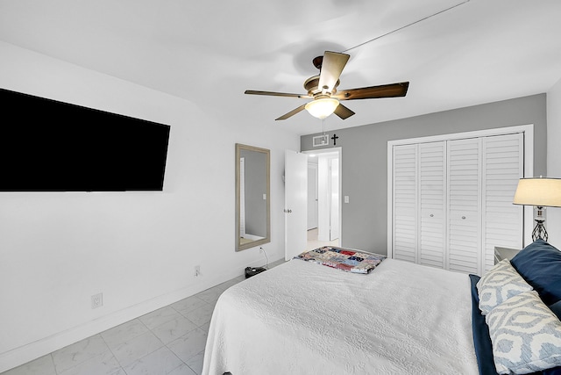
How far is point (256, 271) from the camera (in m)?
3.500
